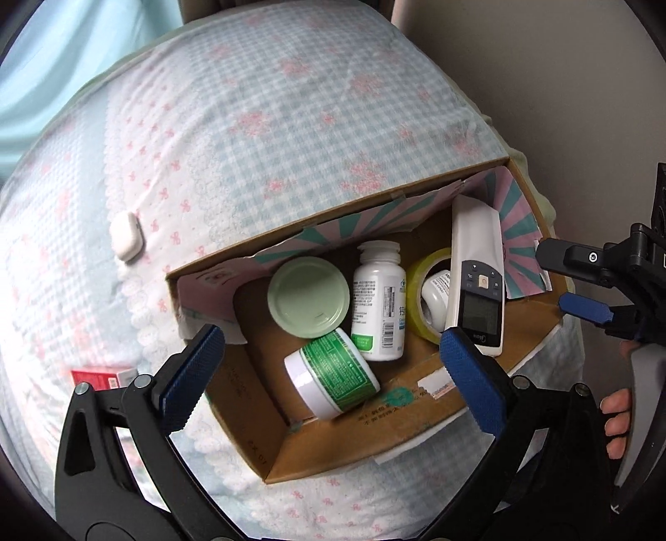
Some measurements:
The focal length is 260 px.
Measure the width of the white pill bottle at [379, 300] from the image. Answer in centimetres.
4.7 centimetres
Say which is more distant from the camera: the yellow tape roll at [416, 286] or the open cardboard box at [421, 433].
the yellow tape roll
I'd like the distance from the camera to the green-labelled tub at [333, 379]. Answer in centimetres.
17.6 centimetres
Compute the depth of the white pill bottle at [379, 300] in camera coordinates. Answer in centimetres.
21.3 centimetres
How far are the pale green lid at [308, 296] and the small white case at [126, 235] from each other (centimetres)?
23.4 centimetres
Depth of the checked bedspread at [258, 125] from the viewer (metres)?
0.282 metres
